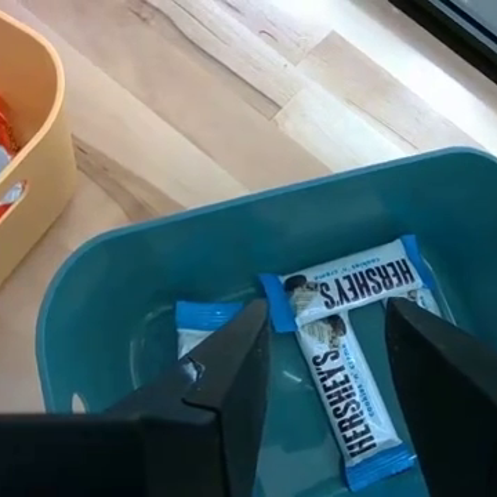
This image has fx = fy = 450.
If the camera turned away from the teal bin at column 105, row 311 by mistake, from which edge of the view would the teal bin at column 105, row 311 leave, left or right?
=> left
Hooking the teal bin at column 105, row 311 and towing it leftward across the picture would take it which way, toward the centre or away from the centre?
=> away from the centre
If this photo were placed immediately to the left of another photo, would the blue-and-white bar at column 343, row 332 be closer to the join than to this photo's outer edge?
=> yes
